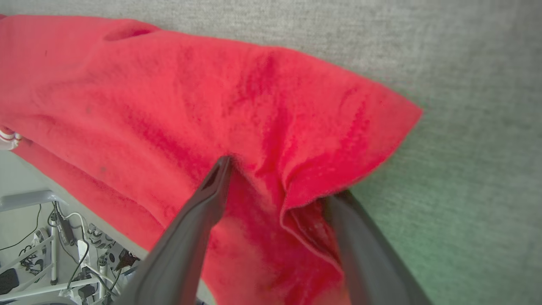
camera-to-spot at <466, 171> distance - 6.3cm.
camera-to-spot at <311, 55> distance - 7.5cm.
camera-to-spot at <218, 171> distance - 8.9cm.
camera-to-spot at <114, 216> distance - 16.1cm.
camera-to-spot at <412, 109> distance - 6.5cm.
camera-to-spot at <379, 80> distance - 6.7cm.
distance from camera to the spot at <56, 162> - 18.3cm.
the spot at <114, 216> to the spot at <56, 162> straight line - 8.7cm.
